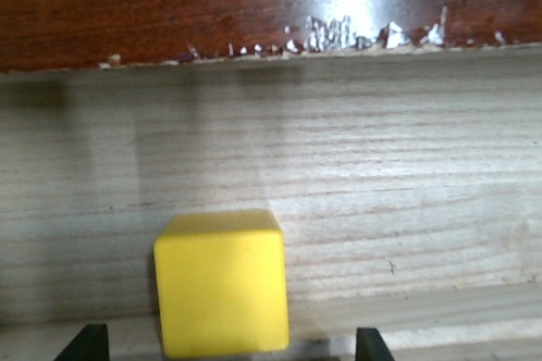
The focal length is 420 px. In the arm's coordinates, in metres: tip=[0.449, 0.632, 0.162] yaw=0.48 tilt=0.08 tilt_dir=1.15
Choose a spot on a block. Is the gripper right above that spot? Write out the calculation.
Block: pixel (221, 285)
Where the gripper would land: (236, 337)
Offset right in the picture ≈ -0.005 m
Offset up in the picture ≈ 0.021 m
Picture right, in the arm's axes = (cos(yaw), sin(yaw)) = (cos(0.48), sin(0.48)) = (0.887, 0.462)
Picture up, in the arm's axes = (-sin(yaw), cos(yaw)) = (-0.462, 0.887)
Move = offset right · picture right + offset up · picture up = -0.005 · (0.887, 0.462) + 0.021 · (-0.462, 0.887) = (-0.014, 0.016) m
New position = tip + move = (0.449, 0.632) + (-0.014, 0.016) = (0.435, 0.648) m
Distance to move = √((-0.014)² + 0.016²) = 0.021 m
Lined up (within 0.02 m)? 0.021 ≥ 0.02, so no
